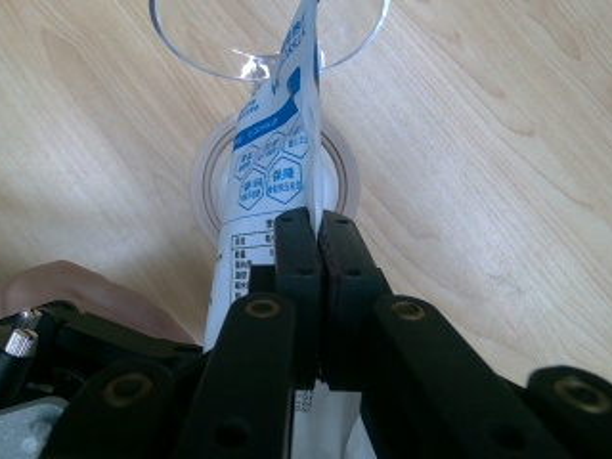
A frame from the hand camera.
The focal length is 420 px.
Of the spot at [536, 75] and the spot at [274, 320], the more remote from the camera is the spot at [536, 75].
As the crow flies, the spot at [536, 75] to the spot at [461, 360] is 295 mm.
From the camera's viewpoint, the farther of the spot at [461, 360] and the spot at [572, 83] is the spot at [572, 83].
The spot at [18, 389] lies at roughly 107 mm from the camera.
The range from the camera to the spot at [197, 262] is 280 mm.
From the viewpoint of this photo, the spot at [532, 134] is 294 mm away.
